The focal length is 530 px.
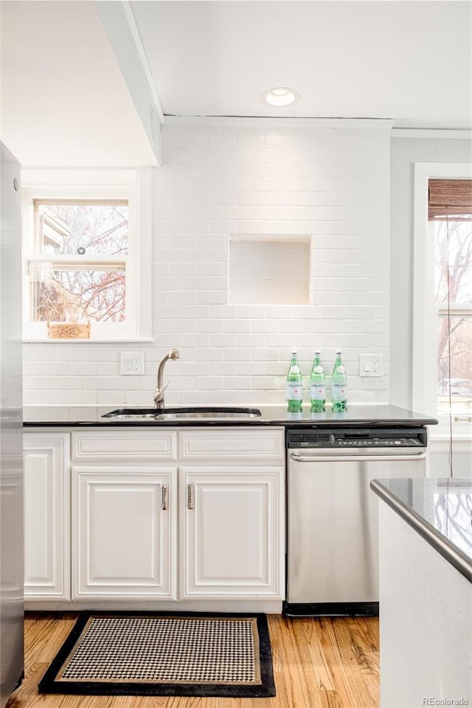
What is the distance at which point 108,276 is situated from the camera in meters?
3.17

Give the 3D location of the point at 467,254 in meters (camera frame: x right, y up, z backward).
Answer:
(1.42, 0.62, -3.25)

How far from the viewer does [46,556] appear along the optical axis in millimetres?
2365

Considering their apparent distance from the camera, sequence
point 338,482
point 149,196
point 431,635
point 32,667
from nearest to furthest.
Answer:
point 431,635, point 32,667, point 338,482, point 149,196

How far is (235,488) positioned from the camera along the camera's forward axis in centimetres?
239

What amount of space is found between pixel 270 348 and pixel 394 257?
0.95 metres

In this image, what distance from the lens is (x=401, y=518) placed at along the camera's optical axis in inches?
43.4

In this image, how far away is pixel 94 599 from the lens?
2.38 metres

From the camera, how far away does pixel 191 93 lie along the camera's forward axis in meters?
2.73

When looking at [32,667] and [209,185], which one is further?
[209,185]

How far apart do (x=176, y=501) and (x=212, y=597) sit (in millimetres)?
459

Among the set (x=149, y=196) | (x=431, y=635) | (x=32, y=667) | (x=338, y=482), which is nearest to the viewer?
(x=431, y=635)

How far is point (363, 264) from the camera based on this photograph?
306 centimetres

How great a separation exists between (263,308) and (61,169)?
1404 millimetres

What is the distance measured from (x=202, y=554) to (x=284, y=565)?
0.37m

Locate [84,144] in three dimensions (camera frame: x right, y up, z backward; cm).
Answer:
(-76, 105, -264)

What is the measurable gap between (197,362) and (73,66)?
1601mm

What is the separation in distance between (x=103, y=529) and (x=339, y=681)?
114 cm

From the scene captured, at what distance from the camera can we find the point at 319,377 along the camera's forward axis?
286 centimetres

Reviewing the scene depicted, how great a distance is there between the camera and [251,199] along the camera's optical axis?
9.93ft

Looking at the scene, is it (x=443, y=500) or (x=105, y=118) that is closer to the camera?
(x=443, y=500)

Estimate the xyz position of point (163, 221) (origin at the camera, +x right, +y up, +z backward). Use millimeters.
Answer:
(-415, 756, -3014)

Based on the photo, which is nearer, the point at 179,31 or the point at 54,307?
the point at 179,31
